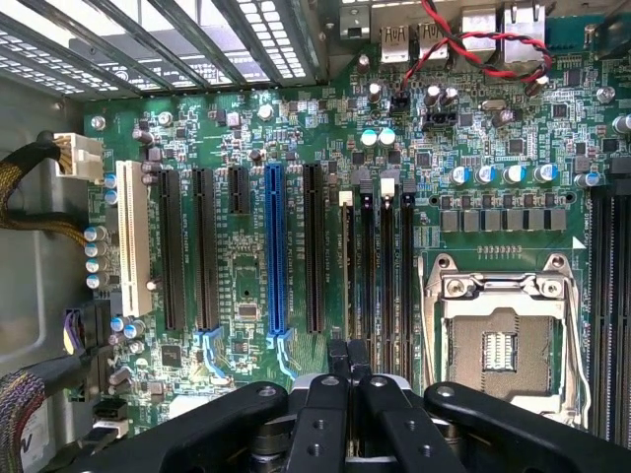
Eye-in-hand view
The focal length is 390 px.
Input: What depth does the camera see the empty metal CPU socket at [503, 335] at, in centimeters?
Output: Its depth is about 20.0 cm.
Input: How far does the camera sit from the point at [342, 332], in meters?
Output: Maybe 0.213 m.
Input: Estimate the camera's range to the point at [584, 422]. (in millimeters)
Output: Looks like 195 mm.
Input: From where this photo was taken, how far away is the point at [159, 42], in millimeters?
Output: Roughly 158 mm.
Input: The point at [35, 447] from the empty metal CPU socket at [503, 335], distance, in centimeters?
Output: ~25.5 cm
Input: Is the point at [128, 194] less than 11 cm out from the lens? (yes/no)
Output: No.
